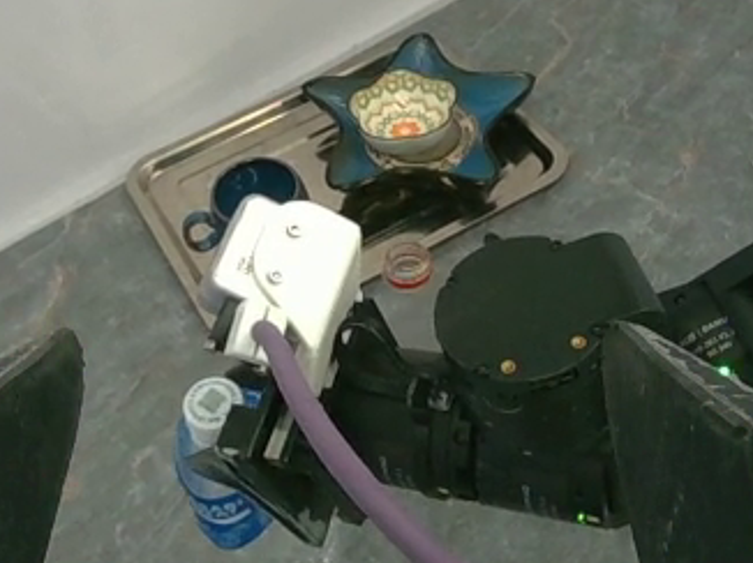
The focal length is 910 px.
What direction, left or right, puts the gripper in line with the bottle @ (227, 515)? Easy: left.
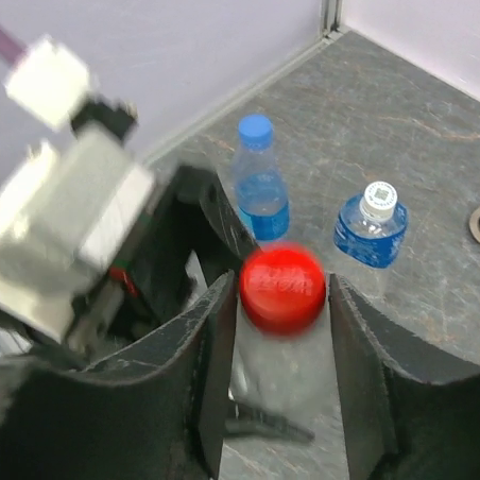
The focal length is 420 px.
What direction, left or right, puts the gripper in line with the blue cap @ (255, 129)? Easy: left.
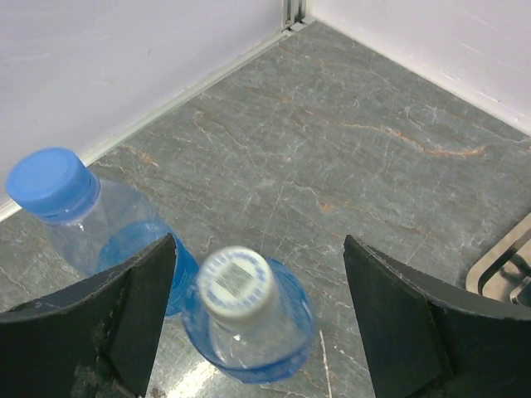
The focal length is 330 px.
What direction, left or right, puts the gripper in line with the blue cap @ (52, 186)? Easy: left.
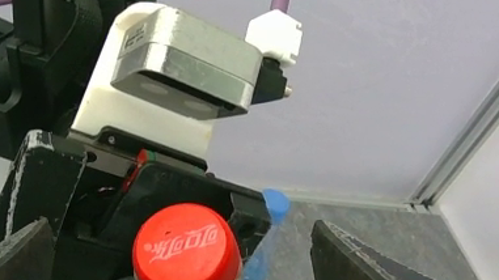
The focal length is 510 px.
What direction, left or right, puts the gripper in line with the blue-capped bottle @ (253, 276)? Easy: right.
